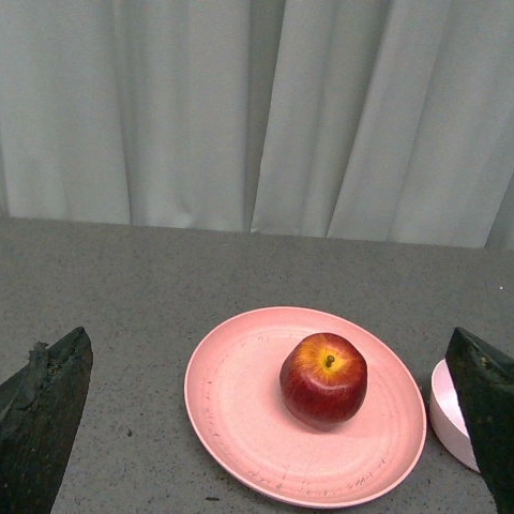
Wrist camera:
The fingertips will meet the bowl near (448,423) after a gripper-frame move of 186 millimeters right, 241 millimeters down and 173 millimeters forward.
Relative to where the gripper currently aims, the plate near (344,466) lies 94 millimeters right and 271 millimeters down.
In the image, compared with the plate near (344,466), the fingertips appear higher.
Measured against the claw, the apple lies right.
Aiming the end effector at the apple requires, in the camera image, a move down.
